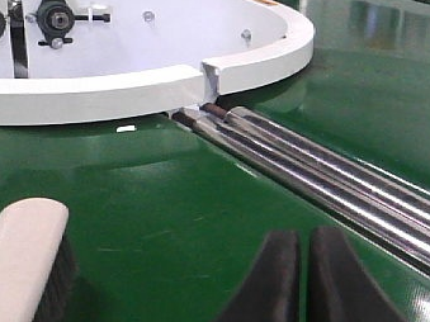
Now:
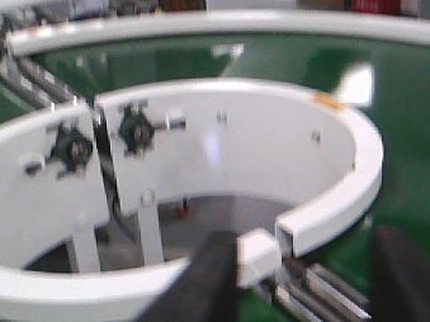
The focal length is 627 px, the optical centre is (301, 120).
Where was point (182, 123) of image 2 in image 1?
[105, 16]
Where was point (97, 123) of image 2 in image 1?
[11, 3]
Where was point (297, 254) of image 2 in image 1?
[221, 93]
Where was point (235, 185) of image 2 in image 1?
hidden
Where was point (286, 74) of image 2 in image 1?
out of view
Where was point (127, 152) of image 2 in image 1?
[43, 43]
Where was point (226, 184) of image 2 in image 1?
hidden
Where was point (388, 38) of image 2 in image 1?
out of view
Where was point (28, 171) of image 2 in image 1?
out of view
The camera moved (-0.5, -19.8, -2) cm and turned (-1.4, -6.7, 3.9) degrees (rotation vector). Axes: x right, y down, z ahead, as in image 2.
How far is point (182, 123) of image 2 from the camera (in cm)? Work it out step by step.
Match in image 1: (105, 16)
Lens distortion: small
Corrected for the turn = (105, 16) rotated by (1.4, 6.7, -3.9) degrees = (175, 14)
Shift in y = 14 - 123 = -109 px
Pixels from centre = 14 - 120 = -106 px
Depth = (focal length × move down - pixels from centre × move ahead) / shift = (627 × (-19.8) - (-106) × (-2)) / (-109) = (-12414.6 - 212) / (-109) = -12626.6 / (-109) = 115.8 cm
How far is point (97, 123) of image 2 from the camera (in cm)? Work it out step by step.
Match in image 1: (11, 3)
Lens distortion: small
Corrected for the turn = (11, 3) rotated by (1.4, 6.7, -3.9) degrees = (87, 10)
Shift in y = 10 - 123 = -113 px
Pixels from centre = 10 - 120 = -110 px
Depth = (focal length × move down - pixels from centre × move ahead) / shift = (627 × (-19.8) - (-110) × (-2)) / (-113) = (-12414.6 - 220) / (-113) = -12634.6 / (-113) = 111.8 cm
